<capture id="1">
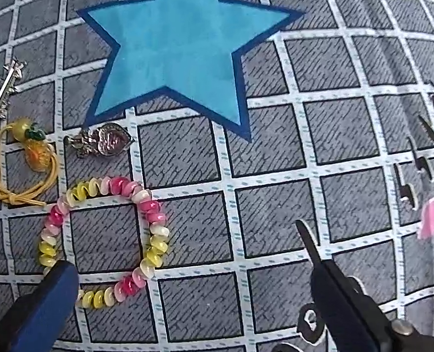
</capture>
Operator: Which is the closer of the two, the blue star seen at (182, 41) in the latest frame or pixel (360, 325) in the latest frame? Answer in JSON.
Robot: {"answer": "pixel (360, 325) in the latest frame"}
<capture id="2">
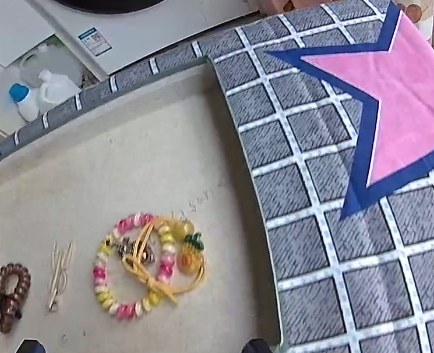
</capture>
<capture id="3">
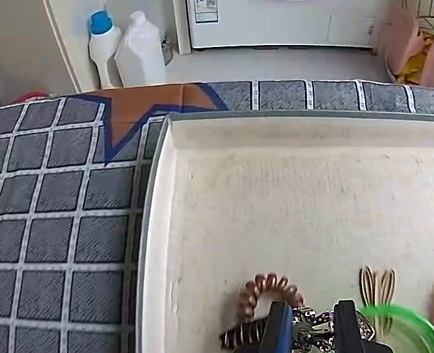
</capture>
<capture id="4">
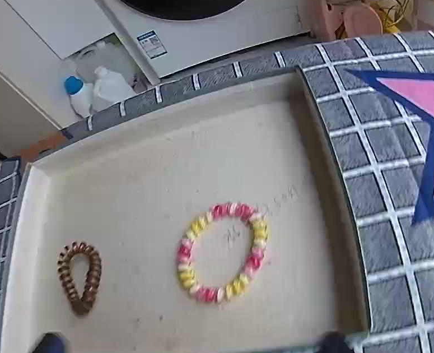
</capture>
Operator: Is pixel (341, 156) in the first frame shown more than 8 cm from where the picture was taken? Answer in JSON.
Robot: {"answer": true}
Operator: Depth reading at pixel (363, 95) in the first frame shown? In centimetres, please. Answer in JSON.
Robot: {"answer_cm": 15.3}
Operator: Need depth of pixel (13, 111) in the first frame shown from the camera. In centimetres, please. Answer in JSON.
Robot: {"answer_cm": 15.6}
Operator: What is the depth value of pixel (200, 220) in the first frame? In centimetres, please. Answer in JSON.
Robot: {"answer_cm": 14.5}
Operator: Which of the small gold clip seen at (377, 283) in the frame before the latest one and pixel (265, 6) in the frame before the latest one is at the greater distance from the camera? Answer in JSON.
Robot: {"answer": "pixel (265, 6) in the frame before the latest one"}
